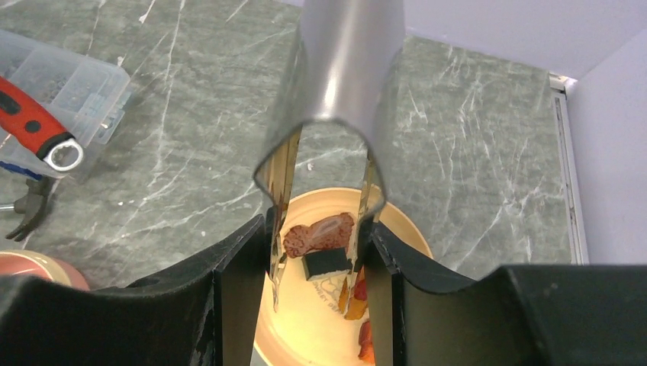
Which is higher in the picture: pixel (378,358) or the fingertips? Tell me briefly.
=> In the picture, the fingertips appear higher than pixel (378,358).
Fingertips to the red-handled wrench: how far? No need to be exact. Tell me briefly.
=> roughly 13 inches
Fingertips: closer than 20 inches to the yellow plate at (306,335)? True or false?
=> True
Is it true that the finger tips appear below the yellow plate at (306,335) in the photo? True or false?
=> False
